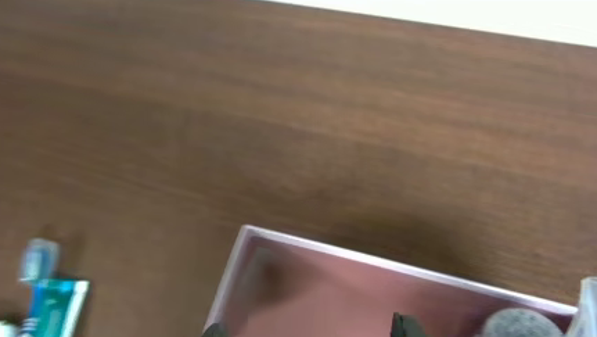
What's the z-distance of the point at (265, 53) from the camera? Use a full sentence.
The point at (265, 53) has a depth from the camera of 45.6 centimetres.

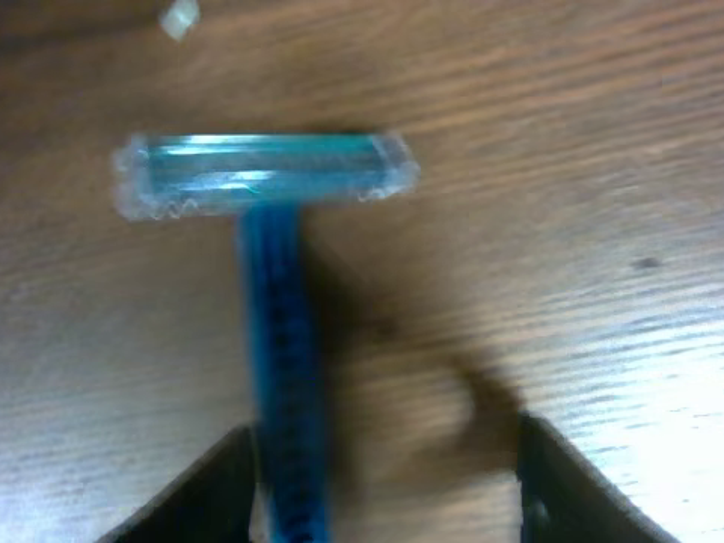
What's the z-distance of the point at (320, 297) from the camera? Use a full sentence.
The point at (320, 297) has a depth from the camera of 9.7 centimetres.

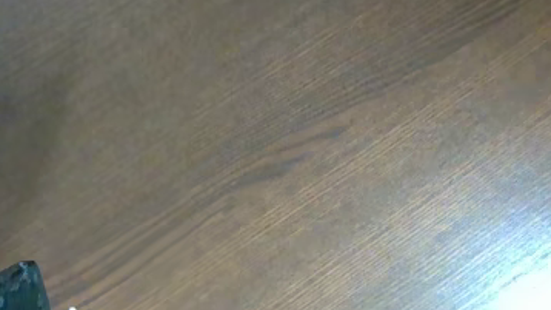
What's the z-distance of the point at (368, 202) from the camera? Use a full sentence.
The point at (368, 202) has a depth from the camera of 35.8 centimetres.

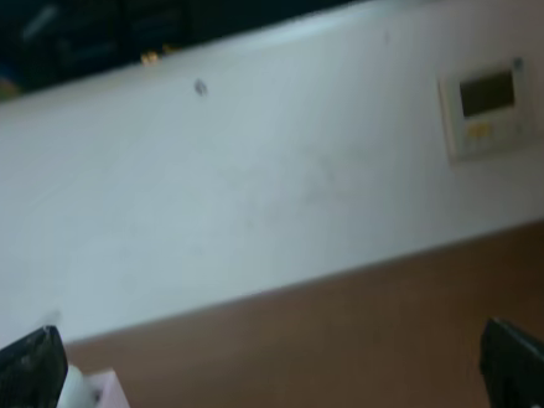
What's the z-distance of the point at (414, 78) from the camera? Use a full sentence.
The point at (414, 78) has a depth from the camera of 59.5 centimetres.

